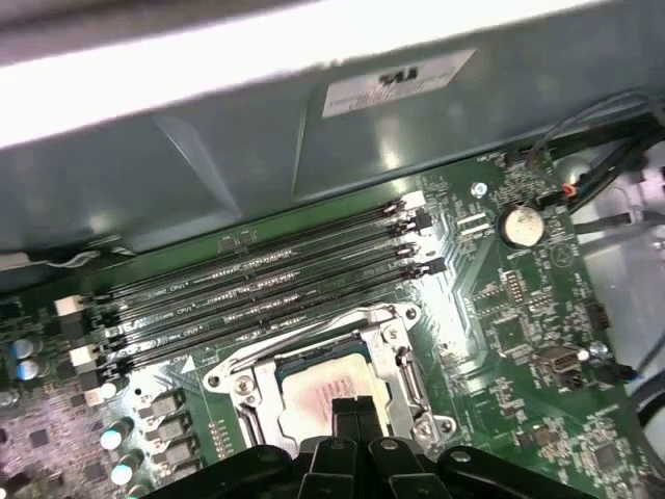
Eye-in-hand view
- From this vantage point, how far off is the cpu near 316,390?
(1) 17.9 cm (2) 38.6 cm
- 1
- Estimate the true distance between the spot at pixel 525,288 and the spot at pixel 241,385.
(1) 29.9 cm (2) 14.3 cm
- 2
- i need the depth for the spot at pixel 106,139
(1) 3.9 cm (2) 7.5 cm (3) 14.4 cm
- 2
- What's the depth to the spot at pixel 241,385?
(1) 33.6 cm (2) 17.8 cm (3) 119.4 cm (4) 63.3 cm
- 2
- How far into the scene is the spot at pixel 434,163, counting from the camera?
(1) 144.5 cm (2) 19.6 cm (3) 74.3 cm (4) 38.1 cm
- 2
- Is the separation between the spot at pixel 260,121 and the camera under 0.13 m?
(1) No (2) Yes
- 2
